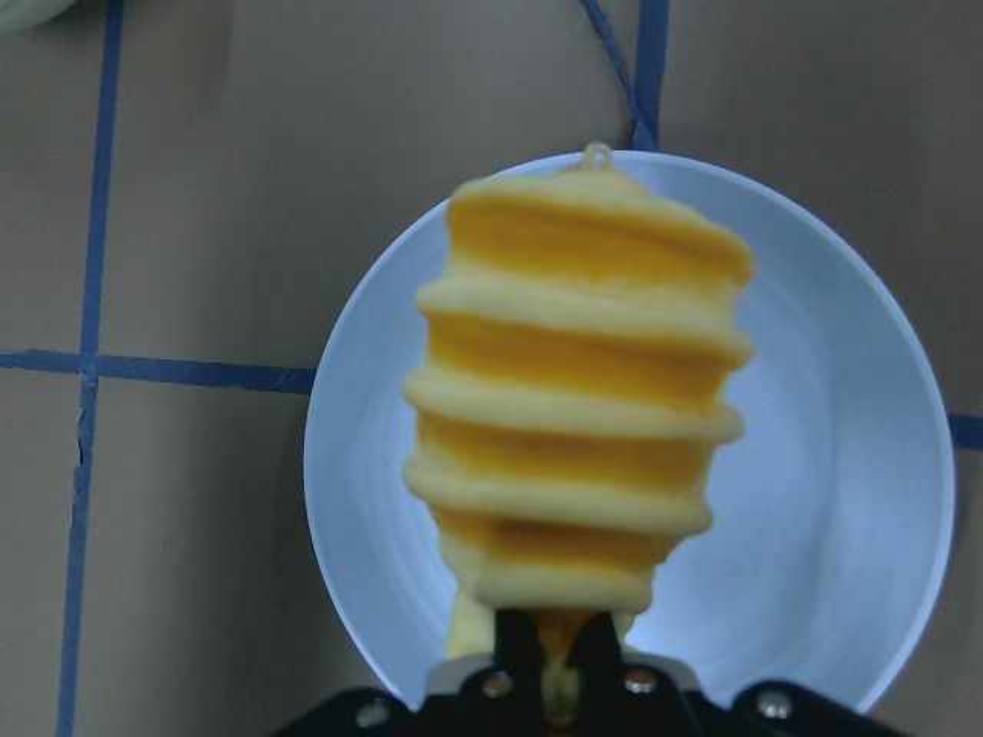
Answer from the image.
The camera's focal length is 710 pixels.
Before grasping the plate at x=810, y=584, does the gripper need to go left? Format: JSON
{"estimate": false}
How far forward, along the gripper's axis, is the plate at x=810, y=584 from the tips of the jaws (centimetres)? Format: JSON
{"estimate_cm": 6.2}
